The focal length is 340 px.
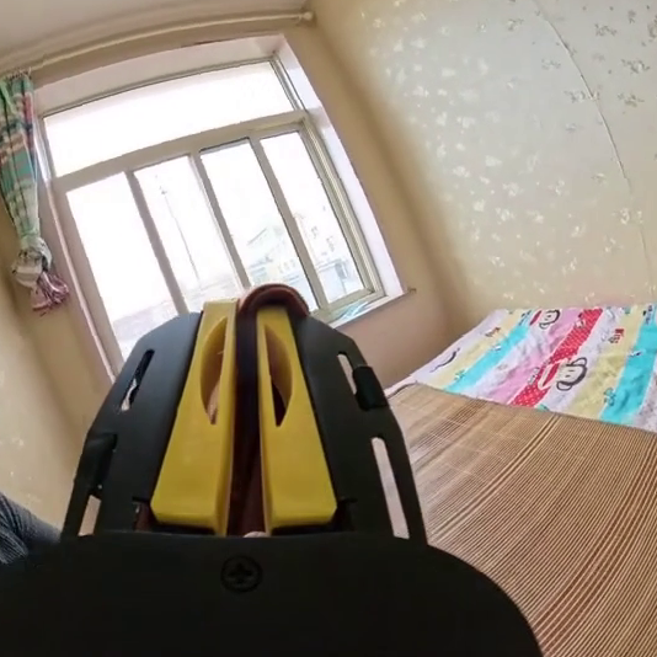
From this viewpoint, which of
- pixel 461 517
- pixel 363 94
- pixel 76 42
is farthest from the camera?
pixel 363 94

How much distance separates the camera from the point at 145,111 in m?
1.74

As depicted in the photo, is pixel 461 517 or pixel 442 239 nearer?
pixel 461 517

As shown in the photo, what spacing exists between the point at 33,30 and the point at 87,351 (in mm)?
1992

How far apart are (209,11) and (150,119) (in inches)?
34.81

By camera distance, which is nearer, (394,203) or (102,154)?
(102,154)

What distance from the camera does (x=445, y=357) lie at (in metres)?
1.74

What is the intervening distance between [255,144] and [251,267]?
0.84m

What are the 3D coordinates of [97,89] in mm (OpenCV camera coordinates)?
(-1398, -1566, 1535)

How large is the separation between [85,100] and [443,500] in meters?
2.78

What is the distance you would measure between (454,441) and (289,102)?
2330 millimetres

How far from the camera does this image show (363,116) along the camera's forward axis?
2.15 m

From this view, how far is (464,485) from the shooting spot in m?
0.92

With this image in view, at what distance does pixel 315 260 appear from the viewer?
2.22 metres

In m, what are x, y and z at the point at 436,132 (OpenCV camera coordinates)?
(0.684, -1.113, 1.819)

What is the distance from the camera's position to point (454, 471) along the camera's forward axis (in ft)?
3.27

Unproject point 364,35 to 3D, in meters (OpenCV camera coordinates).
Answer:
(0.353, -1.852, 1.761)

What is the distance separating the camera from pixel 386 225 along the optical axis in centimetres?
220.2

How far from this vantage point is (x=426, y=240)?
7.451 feet

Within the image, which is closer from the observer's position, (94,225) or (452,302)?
(94,225)

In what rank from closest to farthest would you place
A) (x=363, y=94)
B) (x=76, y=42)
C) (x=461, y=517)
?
(x=461, y=517), (x=76, y=42), (x=363, y=94)

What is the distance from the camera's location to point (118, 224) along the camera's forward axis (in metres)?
1.68

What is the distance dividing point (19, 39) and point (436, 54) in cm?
244.0
